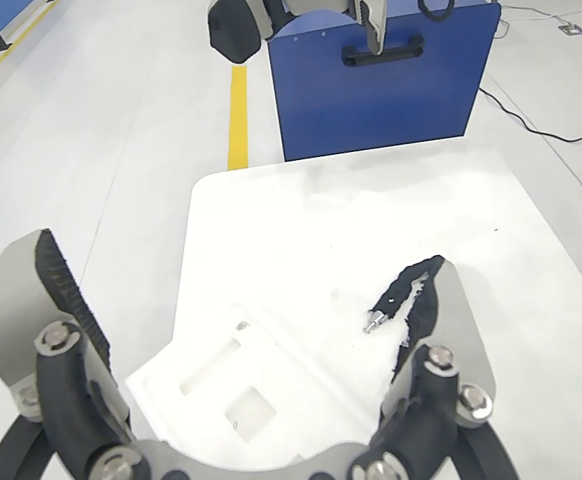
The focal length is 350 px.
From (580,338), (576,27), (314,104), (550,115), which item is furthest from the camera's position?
(576,27)

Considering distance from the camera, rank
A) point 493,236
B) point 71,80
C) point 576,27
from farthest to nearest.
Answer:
1. point 71,80
2. point 576,27
3. point 493,236

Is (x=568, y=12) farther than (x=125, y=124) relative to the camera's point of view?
Yes

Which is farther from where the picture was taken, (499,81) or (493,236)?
(499,81)

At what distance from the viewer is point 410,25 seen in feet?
2.052

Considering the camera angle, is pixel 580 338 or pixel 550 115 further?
pixel 550 115

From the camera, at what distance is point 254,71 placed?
2173 millimetres

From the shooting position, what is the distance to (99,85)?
7.650ft

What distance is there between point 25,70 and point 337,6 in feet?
11.695

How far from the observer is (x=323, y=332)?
1.654ft

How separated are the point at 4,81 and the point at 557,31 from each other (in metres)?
4.025

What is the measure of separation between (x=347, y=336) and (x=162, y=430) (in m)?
0.269

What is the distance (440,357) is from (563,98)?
2.211 m

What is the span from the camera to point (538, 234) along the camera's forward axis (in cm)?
56.9

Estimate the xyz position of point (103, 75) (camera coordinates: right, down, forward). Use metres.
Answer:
(-1.383, -1.222, 2.423)

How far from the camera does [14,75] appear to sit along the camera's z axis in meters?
2.671

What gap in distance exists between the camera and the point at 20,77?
8.643ft

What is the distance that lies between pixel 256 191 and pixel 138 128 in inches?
62.60

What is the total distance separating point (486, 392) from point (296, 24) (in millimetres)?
719

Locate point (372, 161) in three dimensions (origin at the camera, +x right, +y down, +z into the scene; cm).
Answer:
(16.1, -15.6, 71.3)

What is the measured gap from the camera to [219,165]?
5.475 ft

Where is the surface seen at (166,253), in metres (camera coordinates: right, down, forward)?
(-0.505, 0.054, 1.381)

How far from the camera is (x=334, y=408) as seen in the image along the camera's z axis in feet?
1.345
